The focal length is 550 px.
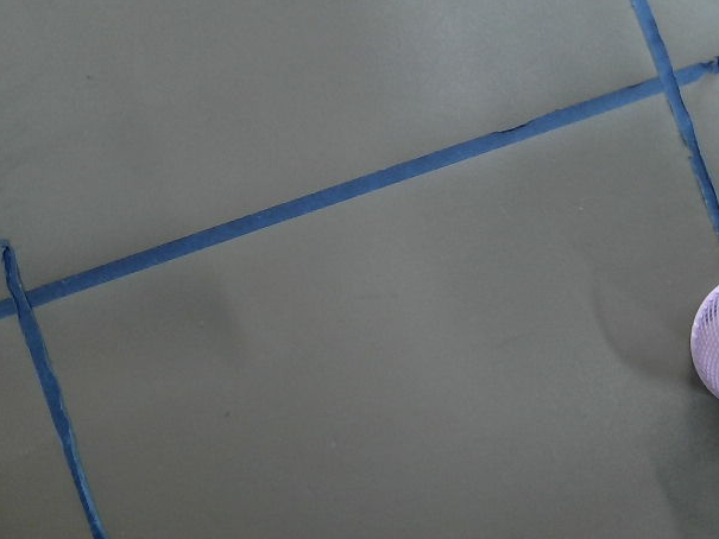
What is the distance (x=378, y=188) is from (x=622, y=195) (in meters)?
0.15

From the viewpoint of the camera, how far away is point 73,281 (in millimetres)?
318

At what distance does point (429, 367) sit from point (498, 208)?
10.2 centimetres

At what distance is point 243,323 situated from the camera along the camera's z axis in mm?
320

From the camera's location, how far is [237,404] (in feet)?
1.05

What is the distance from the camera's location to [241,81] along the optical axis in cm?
32.3

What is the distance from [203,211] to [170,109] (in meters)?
0.06

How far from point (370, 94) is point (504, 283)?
13.7 cm

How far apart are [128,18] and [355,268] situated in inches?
7.76

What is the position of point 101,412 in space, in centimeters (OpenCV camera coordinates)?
(-14.7, 8.2, 31.7)

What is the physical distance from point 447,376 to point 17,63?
1.013ft

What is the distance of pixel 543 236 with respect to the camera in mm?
326

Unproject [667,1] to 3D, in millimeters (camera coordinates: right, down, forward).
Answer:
(187, -163, 331)

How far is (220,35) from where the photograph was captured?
0.32 m

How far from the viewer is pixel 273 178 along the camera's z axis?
323mm

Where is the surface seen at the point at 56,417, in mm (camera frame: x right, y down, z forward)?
(-172, 84, 316)

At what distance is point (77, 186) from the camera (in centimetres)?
31.9

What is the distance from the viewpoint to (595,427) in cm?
32.4
